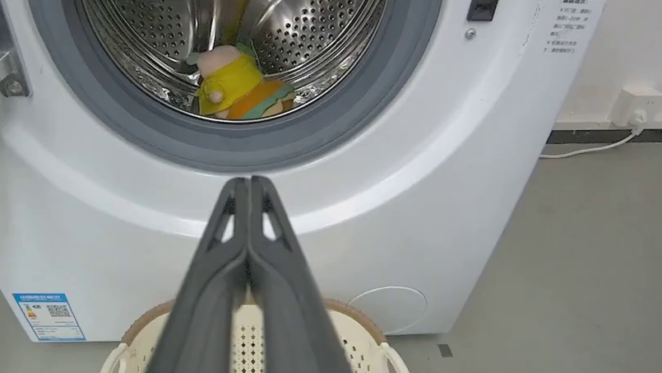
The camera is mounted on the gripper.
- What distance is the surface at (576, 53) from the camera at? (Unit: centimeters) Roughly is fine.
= 37
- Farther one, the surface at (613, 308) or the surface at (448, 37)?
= surface at (613, 308)
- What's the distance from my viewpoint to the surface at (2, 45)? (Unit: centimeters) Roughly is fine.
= 29
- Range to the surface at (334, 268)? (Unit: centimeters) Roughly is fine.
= 50
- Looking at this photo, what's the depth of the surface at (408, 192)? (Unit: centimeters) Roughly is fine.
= 44
